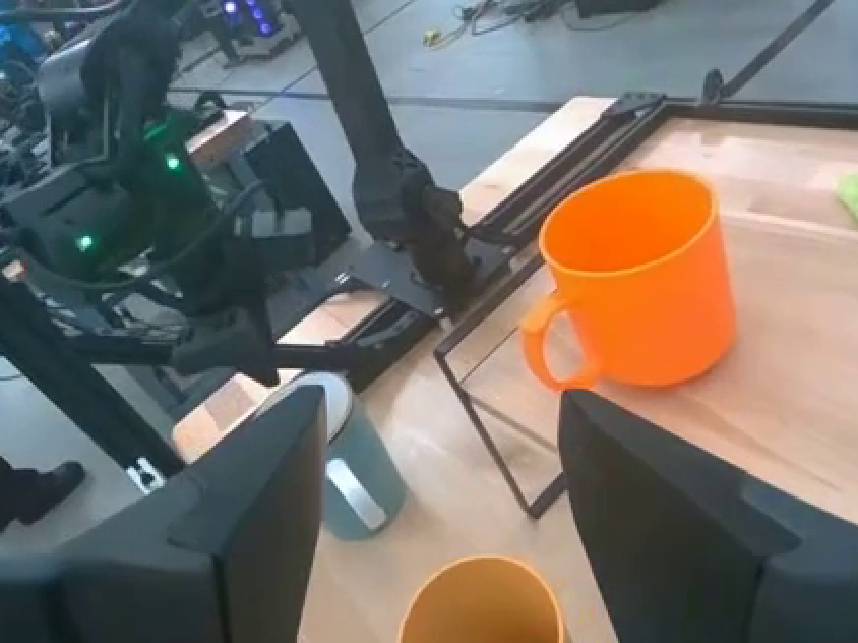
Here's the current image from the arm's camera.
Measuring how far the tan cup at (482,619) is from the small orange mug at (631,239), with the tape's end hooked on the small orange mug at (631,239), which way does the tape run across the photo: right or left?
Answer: left
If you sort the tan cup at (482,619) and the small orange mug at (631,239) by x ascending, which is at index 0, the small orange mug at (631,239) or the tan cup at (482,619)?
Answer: the tan cup
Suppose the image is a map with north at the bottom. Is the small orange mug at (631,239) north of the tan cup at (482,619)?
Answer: no
